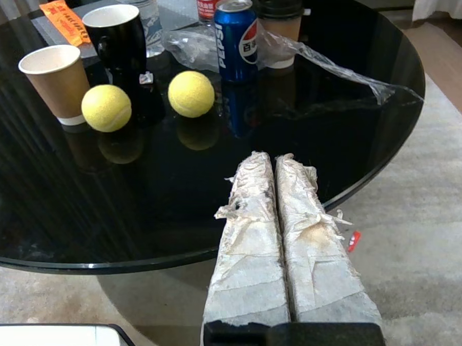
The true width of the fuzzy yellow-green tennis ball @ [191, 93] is 65mm.
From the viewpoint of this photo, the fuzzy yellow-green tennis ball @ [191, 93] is 456mm away.
